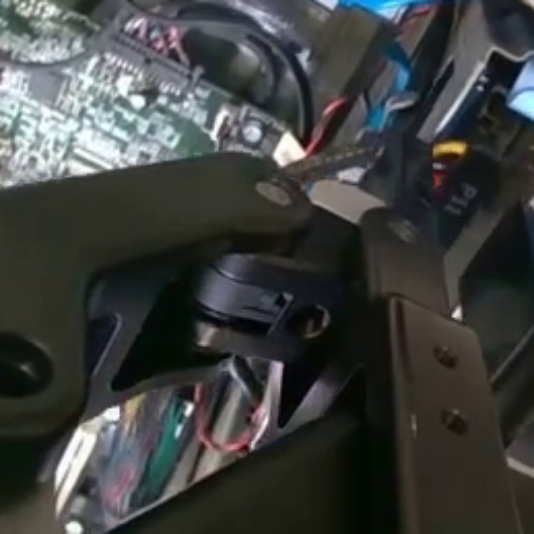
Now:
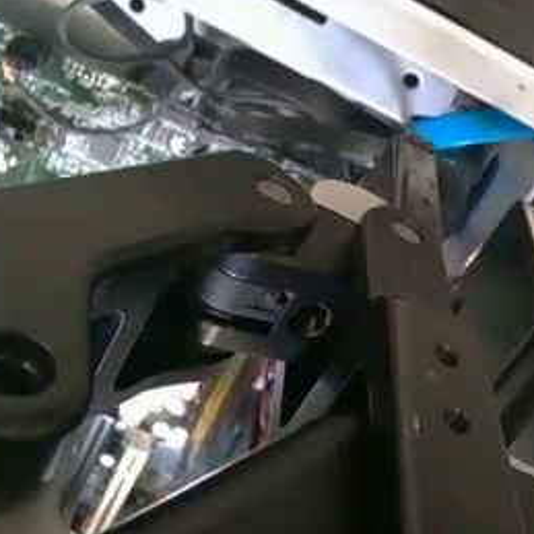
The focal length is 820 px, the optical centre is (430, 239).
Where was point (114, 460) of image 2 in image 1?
hidden
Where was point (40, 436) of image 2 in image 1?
on the gripper
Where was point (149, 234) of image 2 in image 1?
on the gripper
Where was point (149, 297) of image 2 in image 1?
on the gripper
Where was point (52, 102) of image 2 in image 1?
out of view
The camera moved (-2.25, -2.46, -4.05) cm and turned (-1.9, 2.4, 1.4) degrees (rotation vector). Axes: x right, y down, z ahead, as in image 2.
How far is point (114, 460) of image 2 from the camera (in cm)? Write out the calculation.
In image 1: hidden, so can't triangulate
Depth ≈ 39.4 cm
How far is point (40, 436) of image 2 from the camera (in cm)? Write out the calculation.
In image 1: it moves with the camera, so can't triangulate
Depth ≈ 6.5 cm
